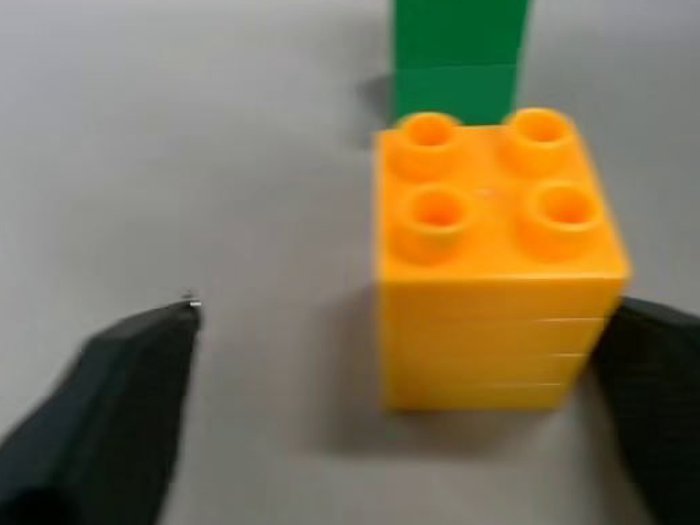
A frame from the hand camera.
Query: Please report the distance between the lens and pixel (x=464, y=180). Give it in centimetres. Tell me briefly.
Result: Roughly 8.0 centimeters from the viewpoint.
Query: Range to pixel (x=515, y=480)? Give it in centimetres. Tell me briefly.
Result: It's about 8.3 centimeters away.
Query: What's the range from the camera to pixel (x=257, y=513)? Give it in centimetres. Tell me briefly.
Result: It's about 8.1 centimeters away.
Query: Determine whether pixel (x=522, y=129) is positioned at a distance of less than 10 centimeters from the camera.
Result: yes
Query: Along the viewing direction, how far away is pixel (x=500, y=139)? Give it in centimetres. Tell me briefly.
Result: About 8.4 centimeters.
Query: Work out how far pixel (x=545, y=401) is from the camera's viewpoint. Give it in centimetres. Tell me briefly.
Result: 8.7 centimeters or so.
